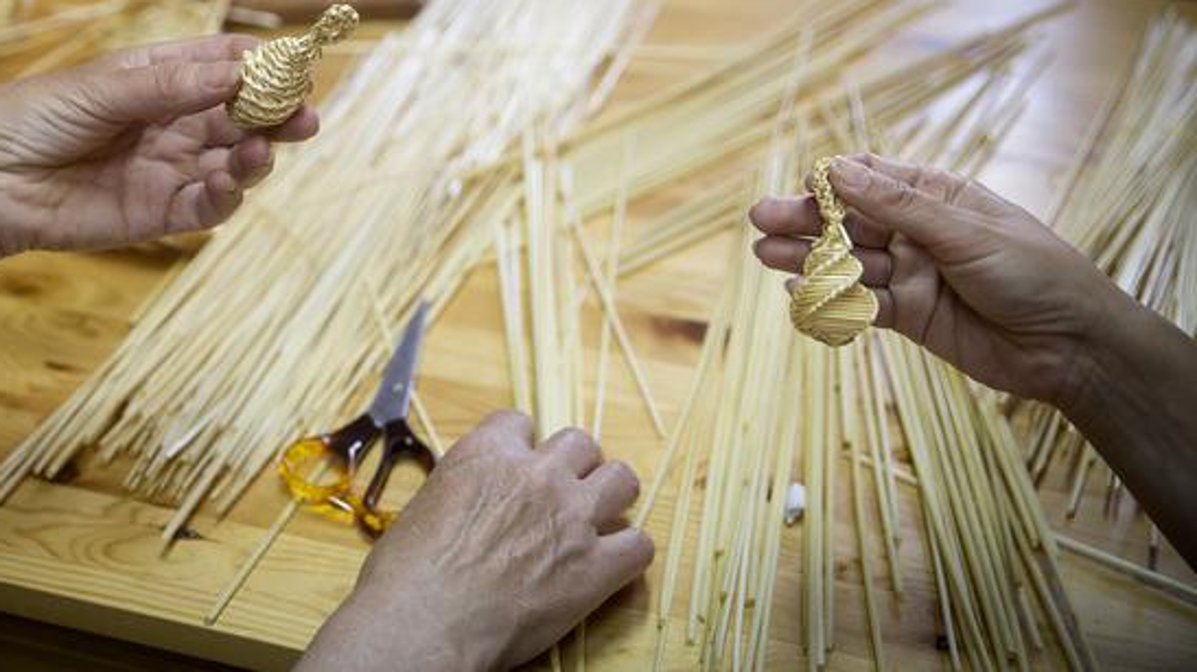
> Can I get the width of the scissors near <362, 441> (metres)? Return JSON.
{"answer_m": 0.056}
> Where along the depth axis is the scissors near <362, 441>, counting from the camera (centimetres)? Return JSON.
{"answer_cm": 88.8}
